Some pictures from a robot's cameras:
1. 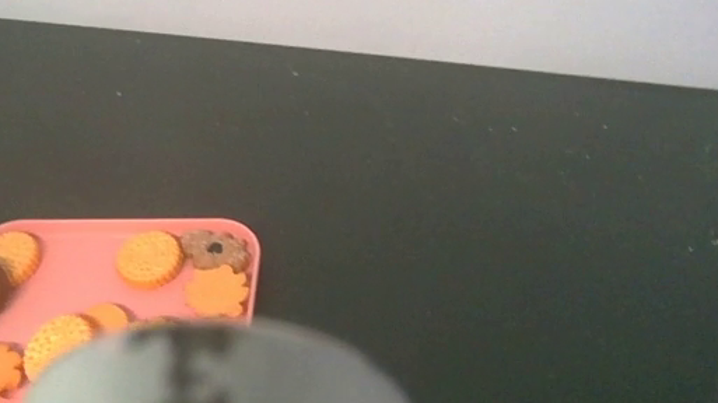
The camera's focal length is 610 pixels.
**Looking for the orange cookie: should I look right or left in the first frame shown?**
Left

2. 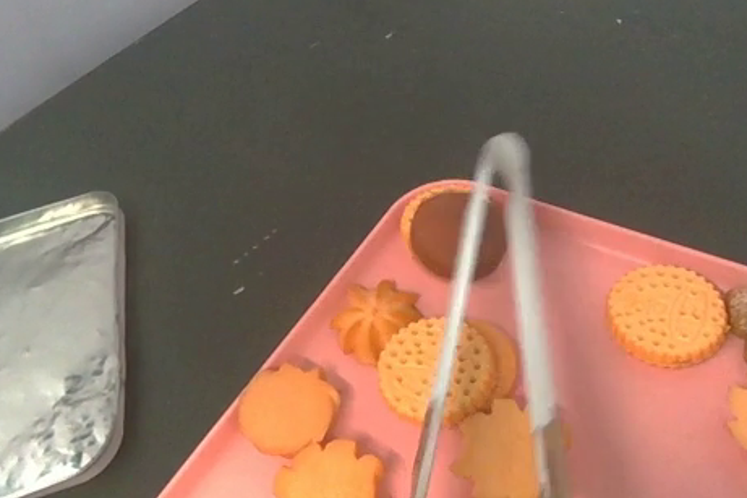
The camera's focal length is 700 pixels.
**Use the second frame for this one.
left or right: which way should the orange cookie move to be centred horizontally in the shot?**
Left

